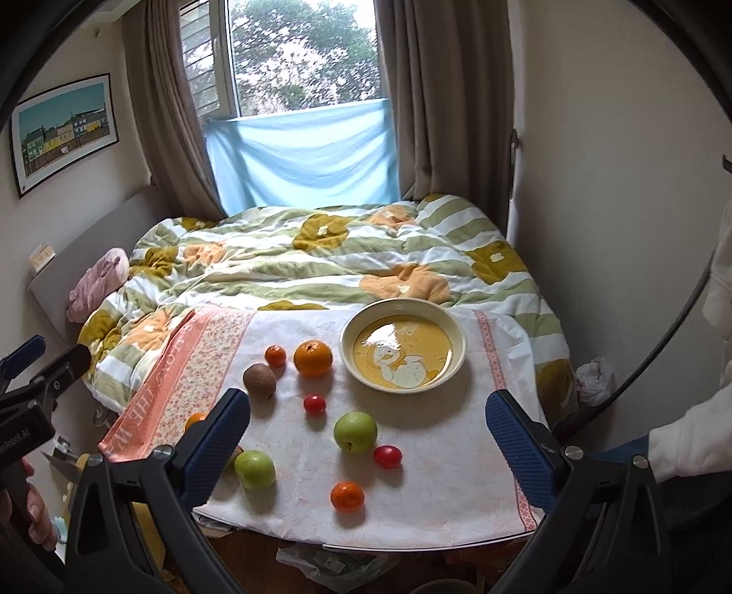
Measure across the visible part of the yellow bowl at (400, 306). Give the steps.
Actual size ≈ 19.7 cm
Edge pixels: (339, 346), (465, 346)
Size in pixels = 465 - 339 = 126 px
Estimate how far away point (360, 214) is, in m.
1.306
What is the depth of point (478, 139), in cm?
111.5
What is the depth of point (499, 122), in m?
1.035
